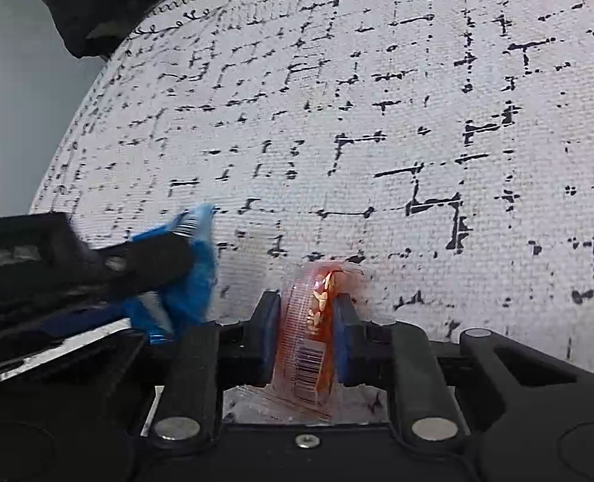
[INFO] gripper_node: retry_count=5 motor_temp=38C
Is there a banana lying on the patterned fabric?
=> No, there is no banana on the fabric.
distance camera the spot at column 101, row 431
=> 5.6 cm
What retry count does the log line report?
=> 5 retries
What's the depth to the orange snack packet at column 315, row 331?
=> 13.6 cm
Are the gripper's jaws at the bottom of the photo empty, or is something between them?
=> Something is between them
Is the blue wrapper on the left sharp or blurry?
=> Blurry
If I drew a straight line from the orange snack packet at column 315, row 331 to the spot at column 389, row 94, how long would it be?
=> 12.6 cm
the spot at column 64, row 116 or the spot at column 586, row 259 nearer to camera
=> the spot at column 586, row 259
